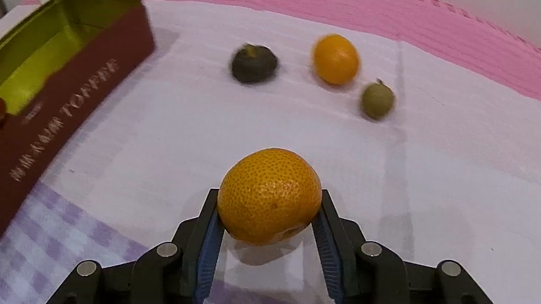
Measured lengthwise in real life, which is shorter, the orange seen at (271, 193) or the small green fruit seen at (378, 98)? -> the small green fruit
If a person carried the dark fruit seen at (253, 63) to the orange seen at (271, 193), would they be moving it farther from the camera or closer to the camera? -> closer
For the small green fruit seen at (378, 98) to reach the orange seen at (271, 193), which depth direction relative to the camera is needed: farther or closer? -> closer
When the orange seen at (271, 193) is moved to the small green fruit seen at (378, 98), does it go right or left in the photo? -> right
